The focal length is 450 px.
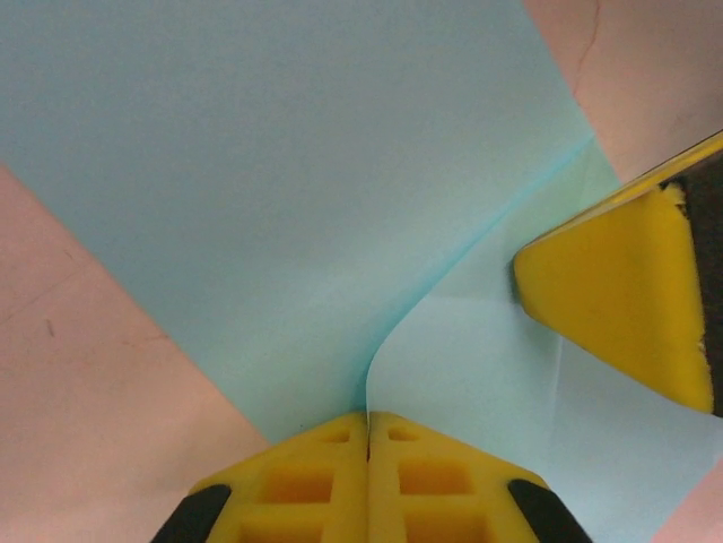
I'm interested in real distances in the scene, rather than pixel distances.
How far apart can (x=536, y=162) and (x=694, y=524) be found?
0.369 ft

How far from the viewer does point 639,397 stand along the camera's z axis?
0.115m

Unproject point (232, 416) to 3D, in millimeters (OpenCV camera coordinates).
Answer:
(-26, 29, 89)

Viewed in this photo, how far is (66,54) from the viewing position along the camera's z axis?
0.246 feet

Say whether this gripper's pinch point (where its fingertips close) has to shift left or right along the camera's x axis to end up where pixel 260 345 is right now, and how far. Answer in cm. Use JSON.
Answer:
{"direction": "left", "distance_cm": 2.2}

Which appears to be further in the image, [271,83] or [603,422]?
[603,422]

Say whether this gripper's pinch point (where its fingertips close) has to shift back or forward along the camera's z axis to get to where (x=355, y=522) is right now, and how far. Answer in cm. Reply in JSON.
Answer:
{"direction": "back", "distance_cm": 3.7}

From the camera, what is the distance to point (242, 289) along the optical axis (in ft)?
0.284

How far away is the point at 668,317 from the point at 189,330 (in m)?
0.081

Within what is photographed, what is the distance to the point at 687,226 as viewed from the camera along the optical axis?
0.203 ft

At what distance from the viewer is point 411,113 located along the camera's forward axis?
0.091 metres

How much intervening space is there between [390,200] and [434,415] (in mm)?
49

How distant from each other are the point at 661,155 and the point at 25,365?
5.67 inches

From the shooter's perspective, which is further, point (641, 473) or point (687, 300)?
point (641, 473)

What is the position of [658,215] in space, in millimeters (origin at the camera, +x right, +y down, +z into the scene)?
(43, -8, 64)

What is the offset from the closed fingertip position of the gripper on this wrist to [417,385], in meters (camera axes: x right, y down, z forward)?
(0.011, -0.010, 0.004)

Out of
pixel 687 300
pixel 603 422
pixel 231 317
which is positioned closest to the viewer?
pixel 687 300

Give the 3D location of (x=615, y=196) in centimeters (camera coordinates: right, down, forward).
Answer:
(5.3, -1.6, 9.2)

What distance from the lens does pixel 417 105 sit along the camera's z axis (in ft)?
0.300

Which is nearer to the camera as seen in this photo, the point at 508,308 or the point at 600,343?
the point at 600,343

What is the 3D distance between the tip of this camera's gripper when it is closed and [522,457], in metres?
0.041

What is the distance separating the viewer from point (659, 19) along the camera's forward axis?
0.341 ft

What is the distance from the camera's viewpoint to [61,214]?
77 mm

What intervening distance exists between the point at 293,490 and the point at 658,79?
12.1 centimetres

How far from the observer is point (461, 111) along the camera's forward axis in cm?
9.4

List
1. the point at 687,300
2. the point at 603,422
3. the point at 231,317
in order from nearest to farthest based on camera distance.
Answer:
the point at 687,300
the point at 231,317
the point at 603,422

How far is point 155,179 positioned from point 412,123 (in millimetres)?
51
